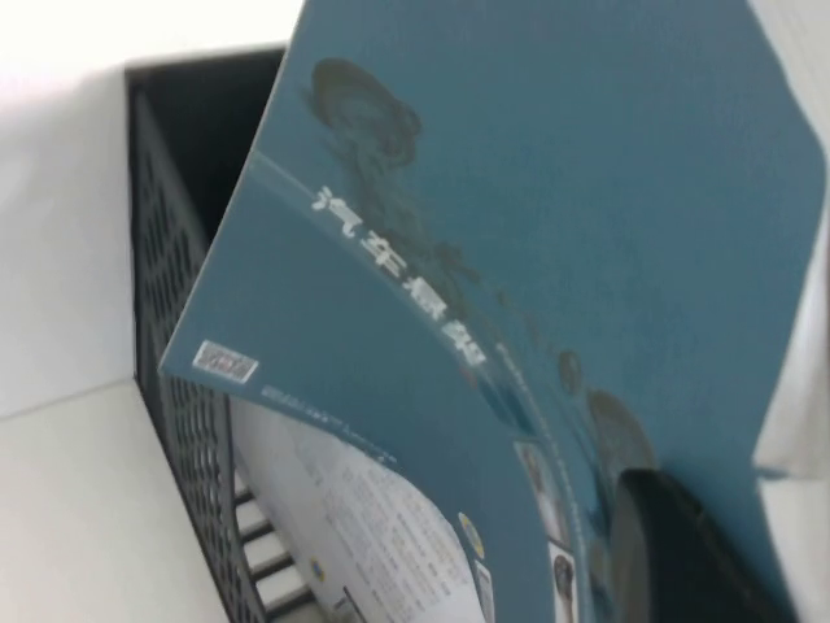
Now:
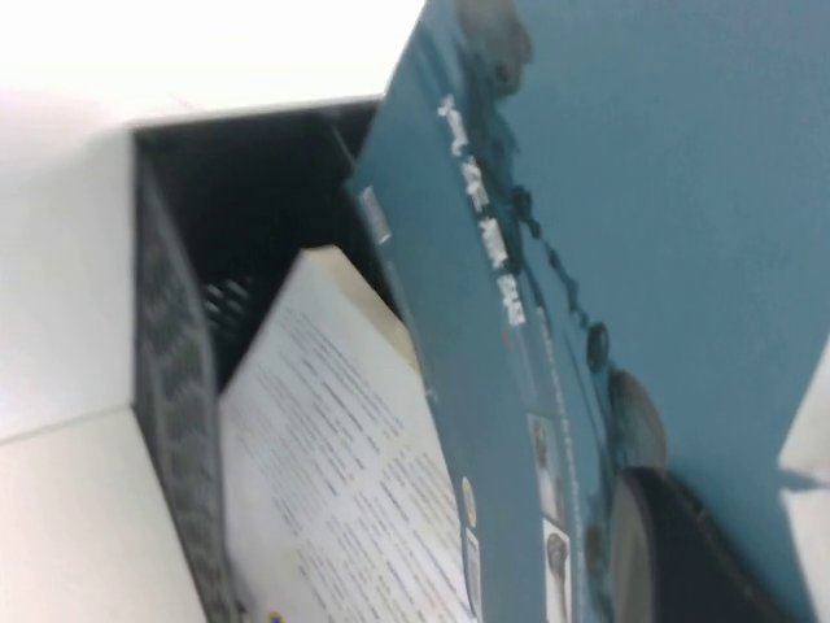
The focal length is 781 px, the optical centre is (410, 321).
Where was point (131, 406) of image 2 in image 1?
[134, 378]
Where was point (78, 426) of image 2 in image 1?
[83, 398]
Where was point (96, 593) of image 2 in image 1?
[107, 566]
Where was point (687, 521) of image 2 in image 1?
on the gripper
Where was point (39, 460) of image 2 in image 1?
[44, 432]
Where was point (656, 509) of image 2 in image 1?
on the gripper
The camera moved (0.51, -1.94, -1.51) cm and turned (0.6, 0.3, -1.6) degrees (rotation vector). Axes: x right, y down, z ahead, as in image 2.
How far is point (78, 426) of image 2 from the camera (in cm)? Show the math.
In image 1: (83, 398)
Lens distortion: small
Without the rotation = (83, 398) rotated by (-0.6, -0.3, 1.6) degrees = (76, 397)
Parallax in y = 397 − 426 = -29 px
Pixels from centre = 397 − 321 = 76 px
Depth = (focal length × move down − pixels from centre × move ahead) / parallax = (781 × (-1.94) − 76 × (-1.51)) / (-29) = (-1515.14 − (-114.76)) / (-29) = -1400.38 / (-29) = 48.3 cm
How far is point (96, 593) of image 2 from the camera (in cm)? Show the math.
In image 1: (107, 566)
Lens distortion: small
Without the rotation = (107, 566) rotated by (-0.6, -0.3, 1.6) degrees = (94, 567)
Parallax in y = 567 − 593 = -26 px
Pixels from centre = 567 − 321 = 246 px
Depth = (focal length × move down − pixels from centre × move ahead) / parallax = (781 × (-1.94) − 246 × (-1.51)) / (-26) = (-1515.14 − (-371.46)) / (-26) = -1143.68 / (-26) = 44.0 cm
